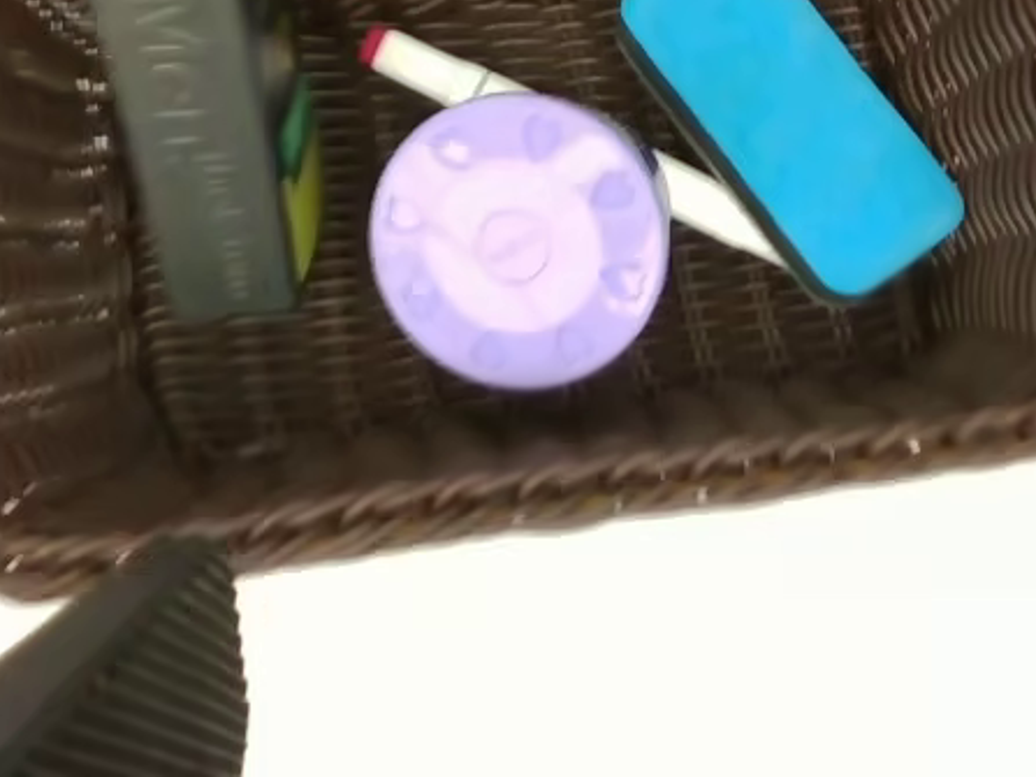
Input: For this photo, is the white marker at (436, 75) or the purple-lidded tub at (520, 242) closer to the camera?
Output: The purple-lidded tub
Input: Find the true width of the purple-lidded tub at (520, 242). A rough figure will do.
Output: About 0.08 metres
